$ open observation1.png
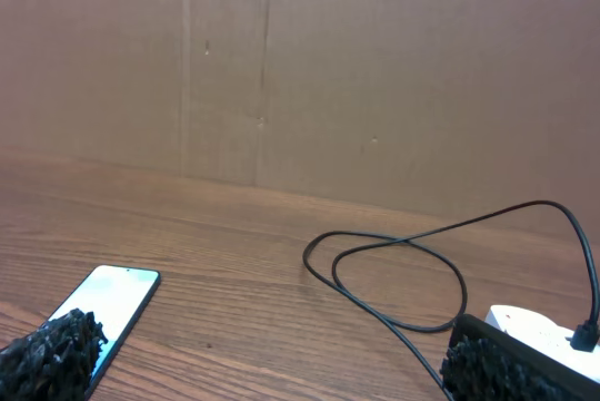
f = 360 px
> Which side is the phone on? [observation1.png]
Left
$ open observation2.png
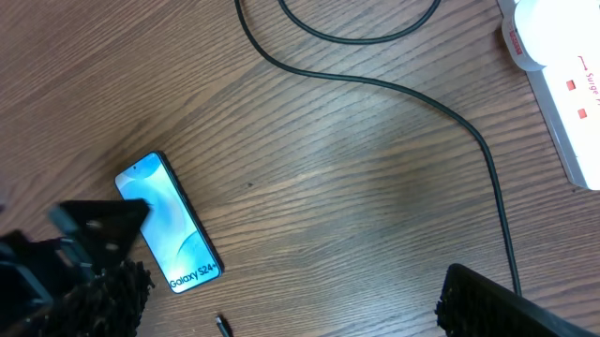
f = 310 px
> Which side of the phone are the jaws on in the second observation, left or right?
Right
